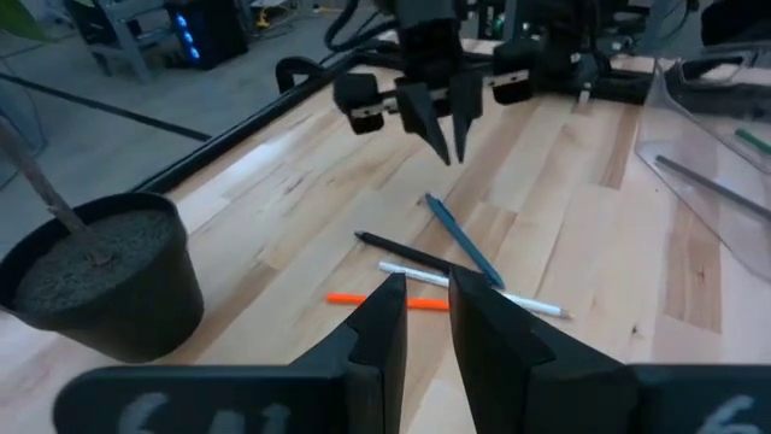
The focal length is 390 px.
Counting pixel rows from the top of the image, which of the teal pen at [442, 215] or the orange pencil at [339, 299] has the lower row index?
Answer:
The teal pen.
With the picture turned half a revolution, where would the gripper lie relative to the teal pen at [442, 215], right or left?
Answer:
Right.
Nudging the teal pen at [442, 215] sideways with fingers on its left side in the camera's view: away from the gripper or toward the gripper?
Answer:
Away from the gripper.
